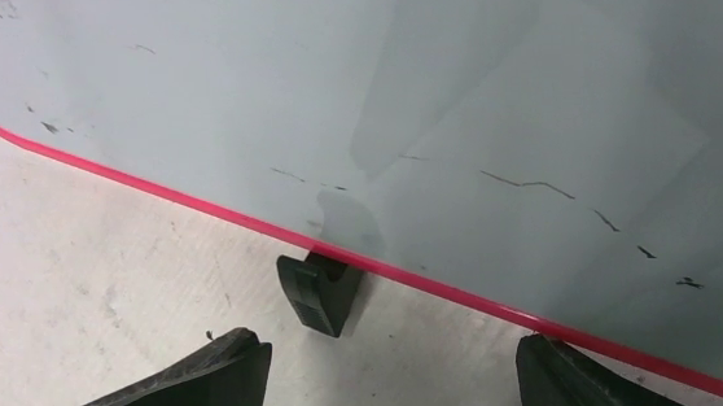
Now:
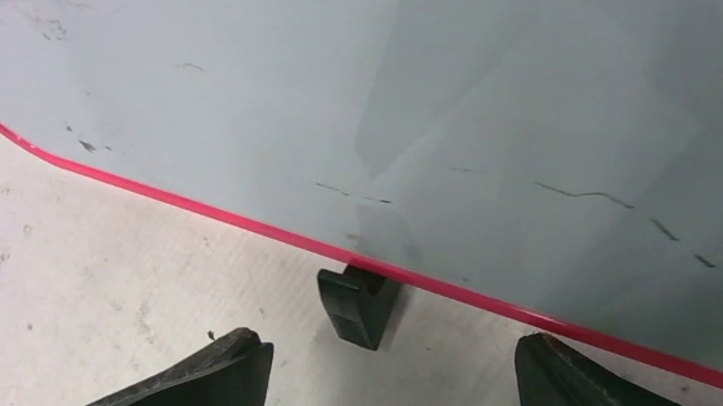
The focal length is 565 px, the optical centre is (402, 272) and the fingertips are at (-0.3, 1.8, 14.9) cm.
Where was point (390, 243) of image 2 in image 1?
[351, 230]
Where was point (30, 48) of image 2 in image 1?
out of view
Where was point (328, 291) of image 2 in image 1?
[291, 278]
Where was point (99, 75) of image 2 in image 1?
[53, 56]
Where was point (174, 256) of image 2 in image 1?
[140, 240]
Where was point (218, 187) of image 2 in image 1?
[185, 174]
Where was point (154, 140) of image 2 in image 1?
[114, 123]
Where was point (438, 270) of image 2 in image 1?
[400, 259]
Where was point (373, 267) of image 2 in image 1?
[334, 254]
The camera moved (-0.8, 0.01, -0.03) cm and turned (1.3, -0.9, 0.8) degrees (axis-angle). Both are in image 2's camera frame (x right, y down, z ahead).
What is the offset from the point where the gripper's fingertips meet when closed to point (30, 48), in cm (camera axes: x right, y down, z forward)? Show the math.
Same point in image 1: out of view, so can't triangulate
Depth ≈ 13.6 cm
Right of the camera ≈ -9.1 cm
Down from the camera ≈ -5.5 cm
From the fingertips = (right, down, depth) - fingertips = (-9.1, -5.5, 13.6) - (-0.3, 1.8, 14.9) = (-8.8, -7.3, -1.3) cm
Is that point where the fingertips would close? no
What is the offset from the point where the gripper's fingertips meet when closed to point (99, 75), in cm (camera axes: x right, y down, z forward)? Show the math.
Same point in image 1: (53, 56)
Lens distortion: small
With the camera's turn undone = (53, 56) rotated by (-1.3, 0.9, -0.8) degrees = (65, 77)
Shift in x = 65 - 99 = -34 px
Pixels from centre = 65 - 402 = -337 px
Depth = (focal length · move right - pixels from centre · move ahead) / shift = (565 · (-0.8) - (-337) · (-0.03)) / (-34) = (-452 - 10.11) / (-34) = -462.11 / (-34) = 13.6 cm
Right of the camera = (x - centre x) · depth / focal length = (99 - 402) · 13.6 / 565 = -7.3 cm
Down from the camera = (y - centre y) · depth / focal length = (75 - 272) · 13.6 / 565 = -4.7 cm
From the fingertips = (right, down, depth) - fingertips = (-7.3, -4.7, 13.6) - (-0.3, 1.8, 14.9) = (-7.0, -6.5, -1.3) cm
Is that point where the fingertips would close? no
